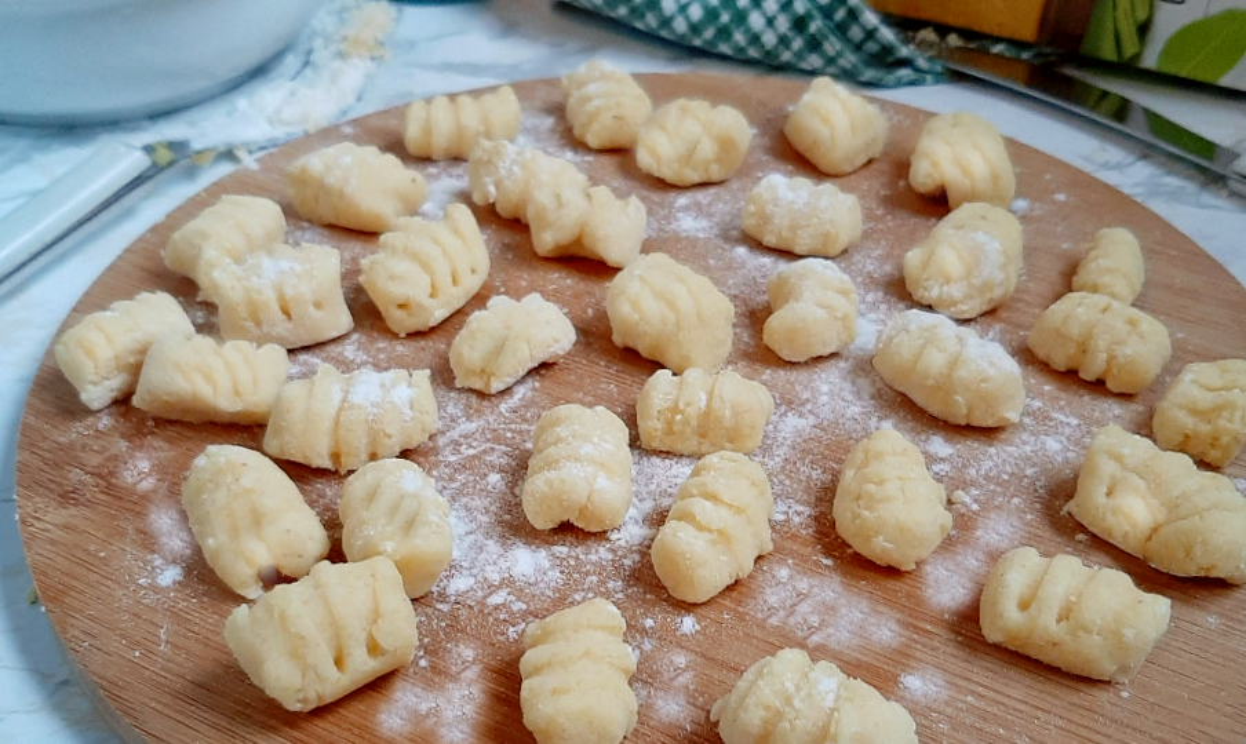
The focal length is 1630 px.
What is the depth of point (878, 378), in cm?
34.1
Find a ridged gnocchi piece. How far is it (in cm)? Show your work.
Pixel: (325, 633)
Opposite edges: (239, 663), (411, 604)
Apparent size = sqrt((411 - 239)**2 + (663 - 604)**2) = 182 px
Real size ~ 3.0 cm
Distance = focal length * real size / apparent size = 1630 * 3.0 / 182 = 26.9 cm
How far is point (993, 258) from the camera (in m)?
0.350
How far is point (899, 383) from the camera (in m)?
0.333
